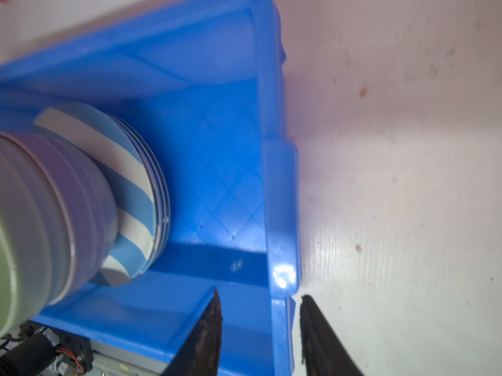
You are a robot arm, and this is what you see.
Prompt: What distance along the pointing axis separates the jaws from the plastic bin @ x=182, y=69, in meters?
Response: Approximately 0.141 meters.

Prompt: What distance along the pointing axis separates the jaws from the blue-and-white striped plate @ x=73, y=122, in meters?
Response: Approximately 0.174 meters.

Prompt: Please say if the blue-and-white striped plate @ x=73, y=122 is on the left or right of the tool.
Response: Left, that's it.

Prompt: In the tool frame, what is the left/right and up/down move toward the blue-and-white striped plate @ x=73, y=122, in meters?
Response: In the gripper frame, pointing the fingers straight at the blue-and-white striped plate @ x=73, y=122 calls for a shift of 0.200 meters to the left and 0.044 meters up.

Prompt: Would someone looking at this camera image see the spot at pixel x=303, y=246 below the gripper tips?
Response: No.

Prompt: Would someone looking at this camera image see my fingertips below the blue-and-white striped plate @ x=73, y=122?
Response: Yes.

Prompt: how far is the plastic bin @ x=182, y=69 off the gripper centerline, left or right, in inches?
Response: Roughly 2.5 inches to the left for the plastic bin @ x=182, y=69.

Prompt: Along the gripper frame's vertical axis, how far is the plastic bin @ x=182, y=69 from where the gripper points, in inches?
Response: For the arm to point straight at the plastic bin @ x=182, y=69, its up/down shift in gripper coordinates is 3.5 inches up.

